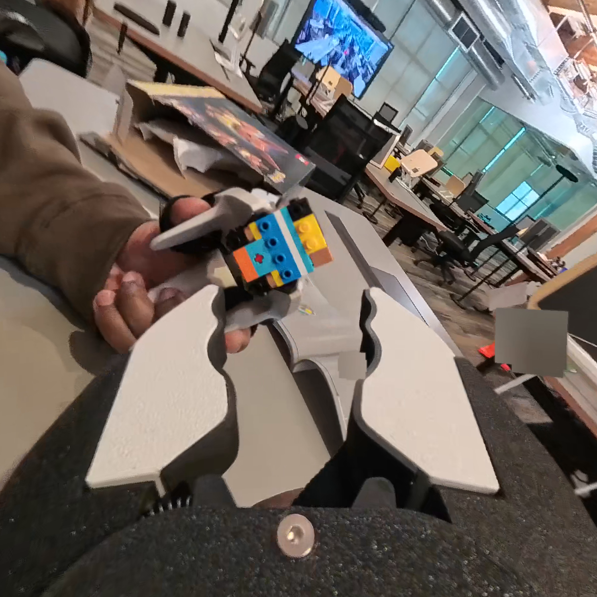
Operator: What's the distance to the opened cardboard lego box located at 218,133 from the camera position?
a. 50.4 centimetres b. 27.6 centimetres c. 92.1 centimetres
Robot: a
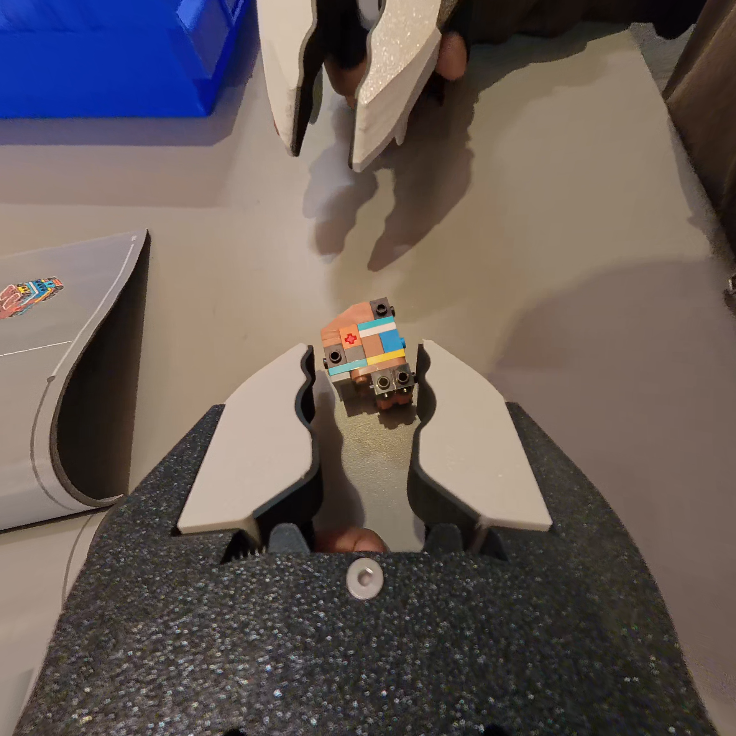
Operator: What's the distance to the blue bin located at 99,55 from the camera position?
a. 19.9 centimetres b. 31.9 centimetres
Robot: a
